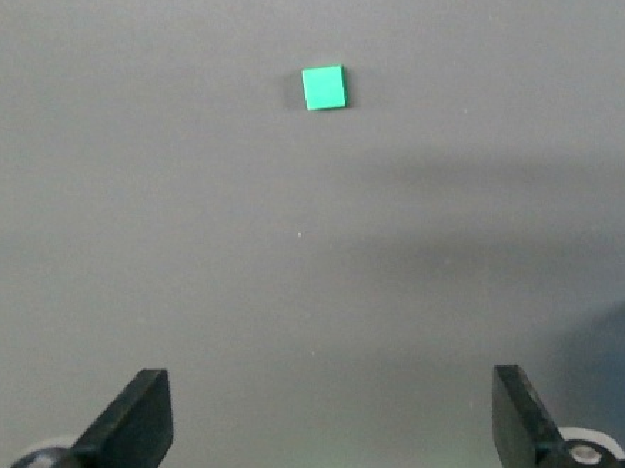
<question>how far ahead of the gripper tips is the green cube at [324, 82] along its axis
Use mm.</question>
<answer>358 mm</answer>
<question>Which way, up or down in its own camera frame, should the end effector shift to point directly at the green cube at [324, 82]?</question>
<answer>Up</answer>
<question>Which way must you shift to be aligned with the green cube at [324, 82]: left or right?</question>
<answer>Left</answer>
